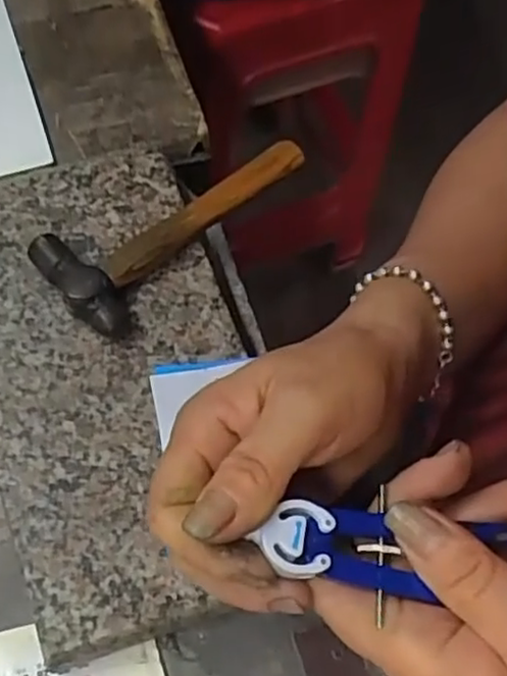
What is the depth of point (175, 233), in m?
0.353
